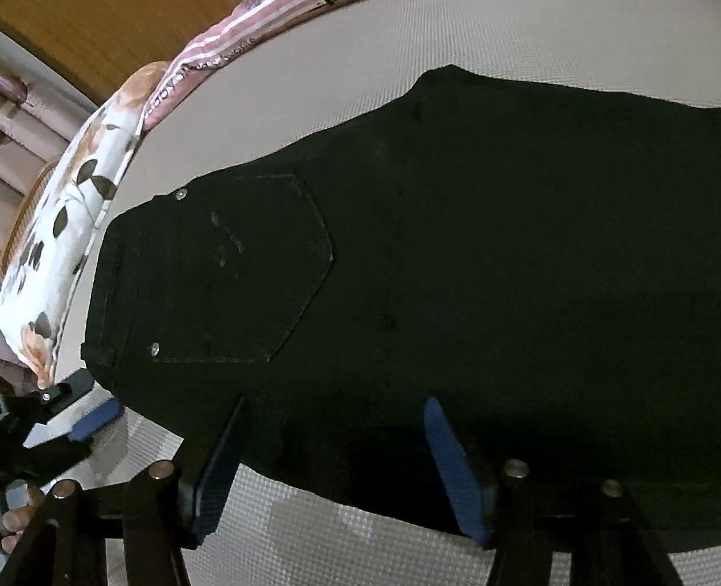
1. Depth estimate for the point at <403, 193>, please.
about 0.172 m
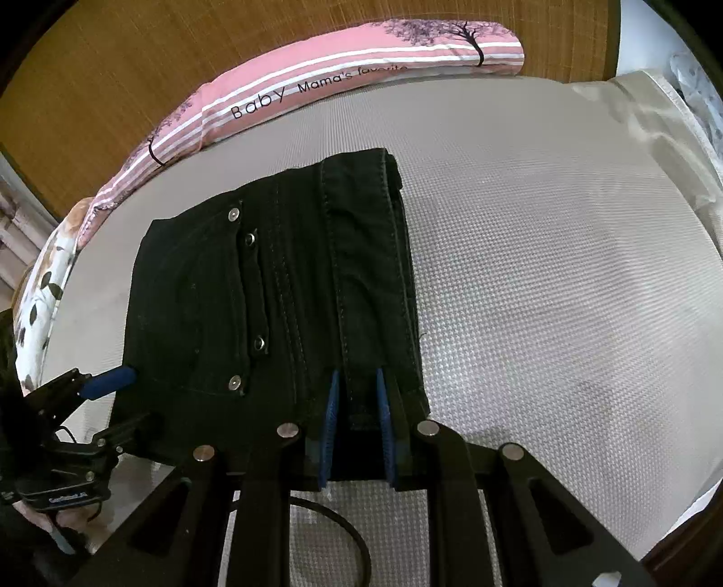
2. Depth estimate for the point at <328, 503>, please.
about 0.123 m
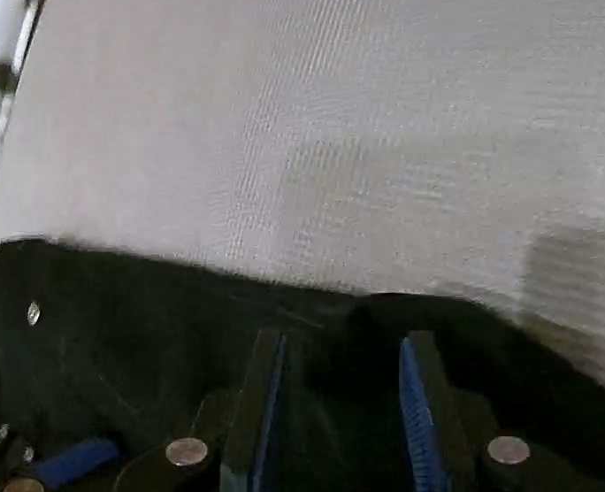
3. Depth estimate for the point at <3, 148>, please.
about 0.529 m
